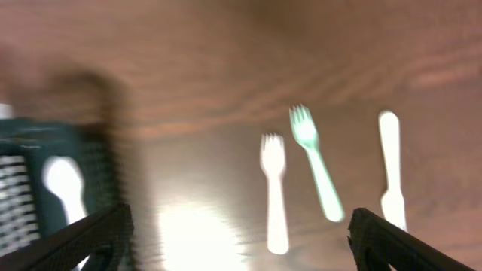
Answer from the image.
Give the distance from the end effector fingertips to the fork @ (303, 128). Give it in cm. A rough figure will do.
Around 24 centimeters to the fork @ (303, 128).
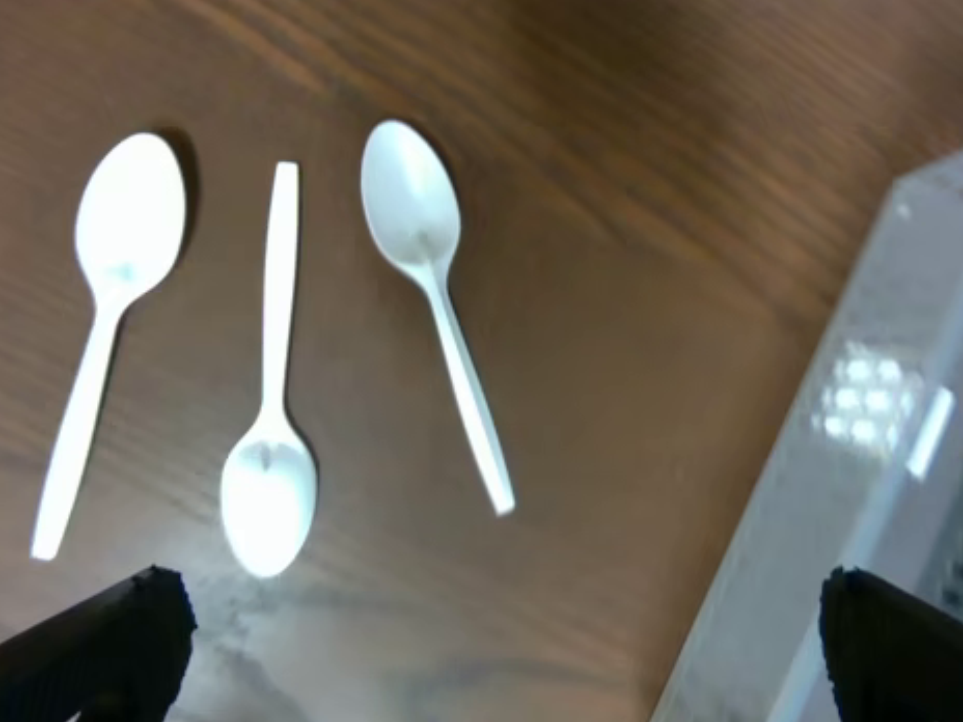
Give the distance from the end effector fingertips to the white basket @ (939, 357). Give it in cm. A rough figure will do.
Around 22 centimeters to the white basket @ (939, 357).
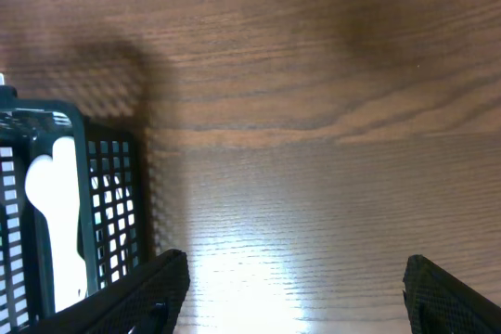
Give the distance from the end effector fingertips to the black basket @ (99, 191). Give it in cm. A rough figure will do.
Around 17 centimeters to the black basket @ (99, 191).
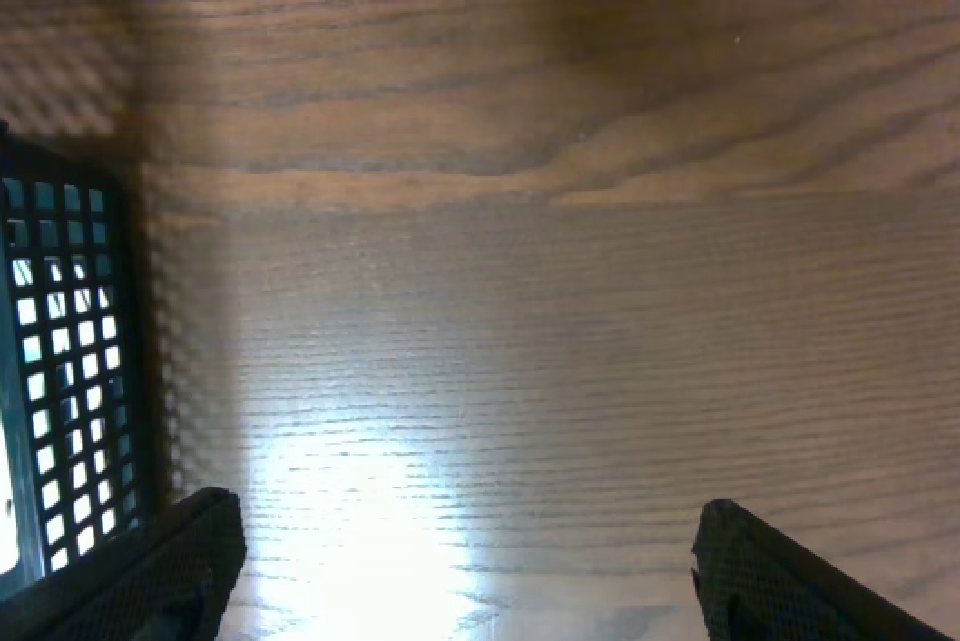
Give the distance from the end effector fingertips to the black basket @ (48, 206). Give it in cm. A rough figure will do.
Around 19 centimeters to the black basket @ (48, 206).
